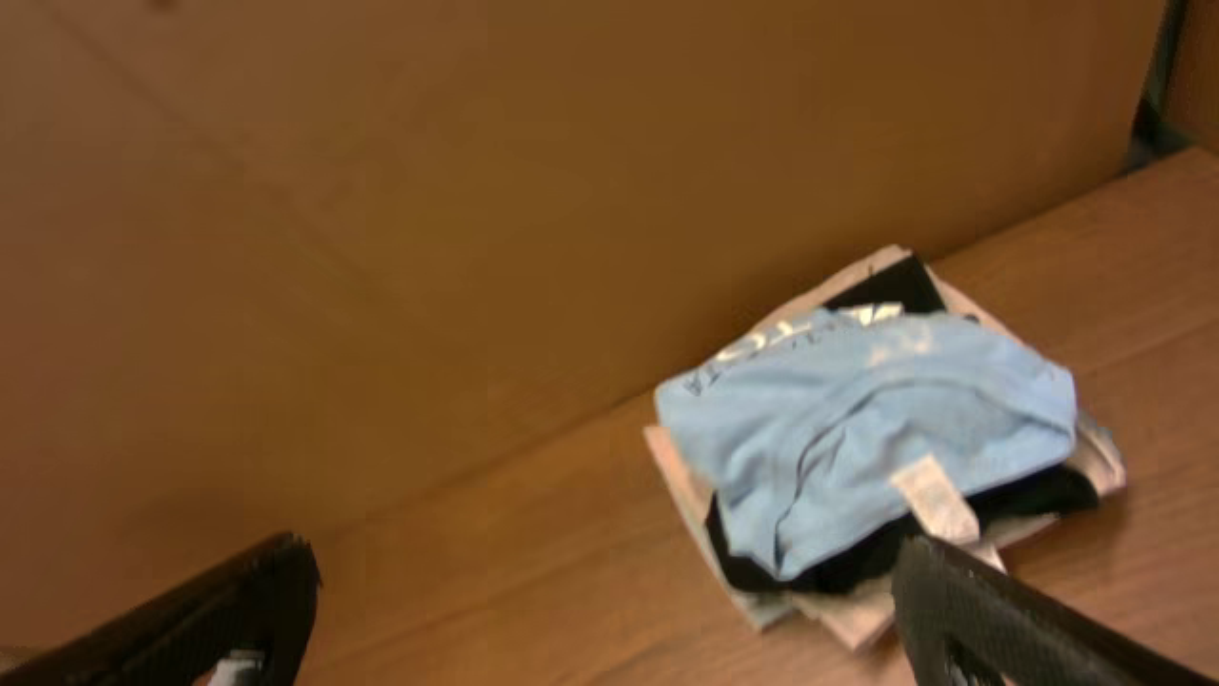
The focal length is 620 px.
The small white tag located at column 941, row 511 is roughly three centimetres across.
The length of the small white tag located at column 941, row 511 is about six centimetres.
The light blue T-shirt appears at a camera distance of thirty-nine centimetres.
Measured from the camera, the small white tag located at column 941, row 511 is thirty-seven centimetres away.
